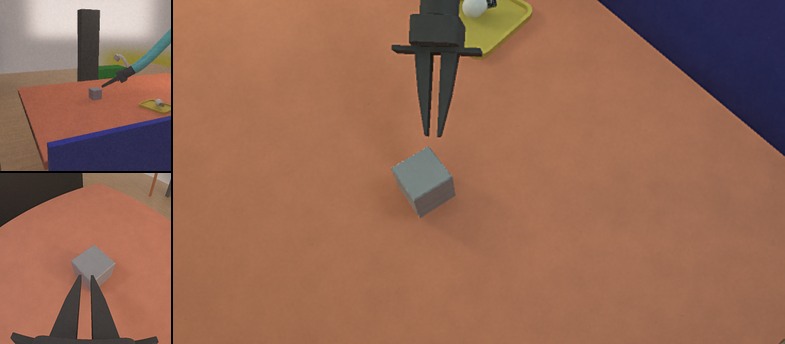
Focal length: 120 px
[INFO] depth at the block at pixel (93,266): 17.9cm
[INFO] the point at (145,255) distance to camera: 24.9cm
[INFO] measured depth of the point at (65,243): 27.8cm
